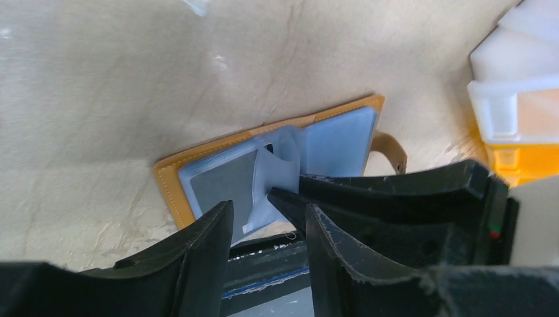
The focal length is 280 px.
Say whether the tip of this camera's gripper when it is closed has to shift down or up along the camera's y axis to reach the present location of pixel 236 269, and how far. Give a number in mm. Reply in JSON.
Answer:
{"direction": "down", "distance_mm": 79}

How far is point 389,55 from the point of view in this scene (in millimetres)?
186

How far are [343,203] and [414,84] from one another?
0.117m

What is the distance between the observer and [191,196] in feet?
0.572

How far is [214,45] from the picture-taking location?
0.128 meters

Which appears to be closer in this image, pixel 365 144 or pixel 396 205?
pixel 396 205

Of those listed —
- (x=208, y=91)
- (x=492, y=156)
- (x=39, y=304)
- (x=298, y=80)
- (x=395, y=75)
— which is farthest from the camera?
(x=492, y=156)

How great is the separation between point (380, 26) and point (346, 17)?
27mm

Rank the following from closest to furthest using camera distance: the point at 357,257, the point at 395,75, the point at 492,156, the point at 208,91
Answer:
the point at 357,257 → the point at 208,91 → the point at 395,75 → the point at 492,156

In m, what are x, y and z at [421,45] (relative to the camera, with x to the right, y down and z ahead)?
(0.095, -0.080, 0.195)

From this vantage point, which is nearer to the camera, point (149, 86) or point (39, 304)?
point (39, 304)

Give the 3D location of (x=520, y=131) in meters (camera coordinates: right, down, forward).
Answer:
(0.230, -0.028, 0.272)

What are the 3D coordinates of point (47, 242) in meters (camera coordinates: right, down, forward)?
(-0.129, 0.044, 0.153)

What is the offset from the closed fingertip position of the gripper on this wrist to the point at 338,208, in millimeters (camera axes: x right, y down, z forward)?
(41, 4, 21)

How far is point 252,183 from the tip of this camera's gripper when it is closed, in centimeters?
4.8

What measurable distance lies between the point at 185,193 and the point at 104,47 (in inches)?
3.59

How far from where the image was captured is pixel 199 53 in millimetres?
127

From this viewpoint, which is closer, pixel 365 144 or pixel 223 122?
pixel 223 122

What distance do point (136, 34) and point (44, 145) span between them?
63 millimetres

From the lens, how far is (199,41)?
12.4cm

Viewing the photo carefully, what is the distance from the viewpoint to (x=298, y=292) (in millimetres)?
378

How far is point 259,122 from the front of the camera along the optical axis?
0.170 metres

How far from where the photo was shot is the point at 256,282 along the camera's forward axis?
302mm

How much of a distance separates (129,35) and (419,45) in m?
0.178

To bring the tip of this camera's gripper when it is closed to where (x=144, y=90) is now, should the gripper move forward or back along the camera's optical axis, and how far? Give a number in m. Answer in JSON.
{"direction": "back", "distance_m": 0.022}

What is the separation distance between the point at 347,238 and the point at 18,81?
0.430 ft

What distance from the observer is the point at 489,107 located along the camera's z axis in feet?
0.757
